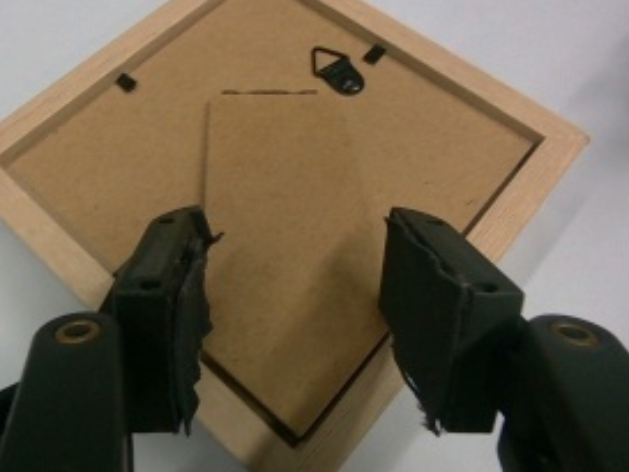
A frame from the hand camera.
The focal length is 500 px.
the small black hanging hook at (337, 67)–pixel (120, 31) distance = 3.7 inches.
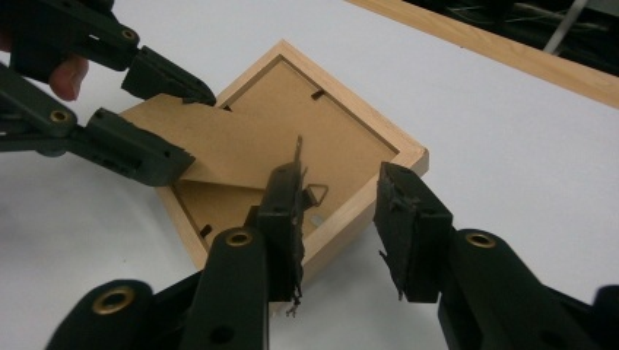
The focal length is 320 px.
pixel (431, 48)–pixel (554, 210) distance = 7.9 inches.
